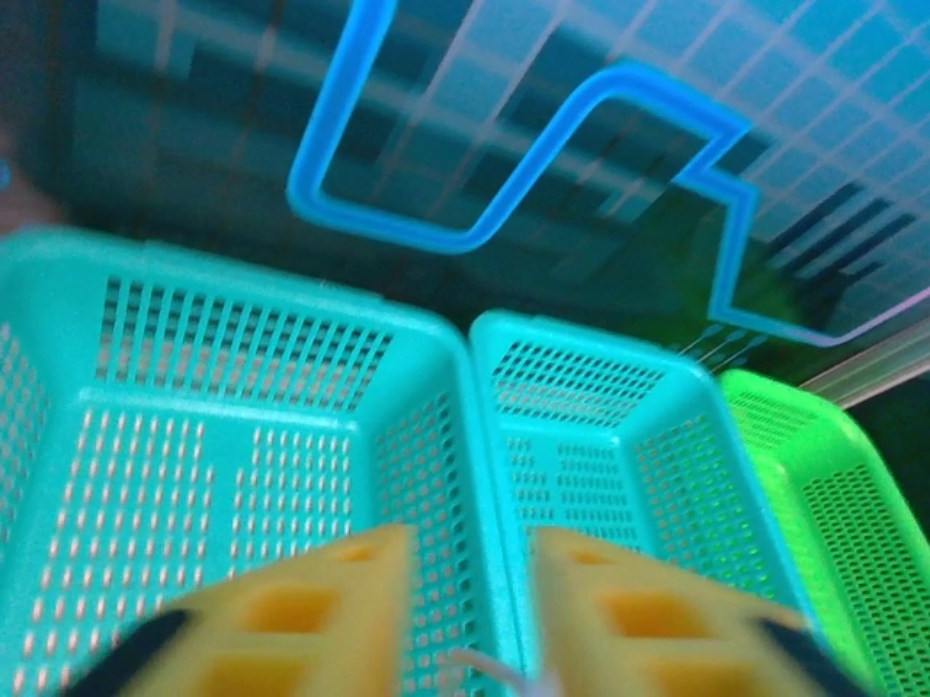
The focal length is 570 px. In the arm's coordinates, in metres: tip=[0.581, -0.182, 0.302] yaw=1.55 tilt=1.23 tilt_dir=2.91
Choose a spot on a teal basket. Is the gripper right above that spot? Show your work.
Teal basket: at (211, 417)
Going straight down, the gripper lands: below the image
Offset right in the image ≈ -0.036 m
Offset up in the image ≈ 0.167 m
Image right, in the arm's axes = (cos(yaw), sin(yaw)) = (cos(1.55), sin(1.55)) = (0.021, 1.000)
Image up, in the arm's axes = (-sin(yaw), cos(yaw)) = (-1.000, 0.021)
Move = offset right * image right + offset up * image up = -0.036 * (0.021, 1.000) + 0.167 * (-1.000, 0.021) = (-0.168, -0.032) m
Target = tip + move = (0.581, -0.182) + (-0.168, -0.032) = (0.413, -0.214) m
Distance to move = sqrt((-0.168)^2 + (-0.032)^2) = 0.171 m
Lined up (within 0.02 m)? 0.171 >= 0.02, so no
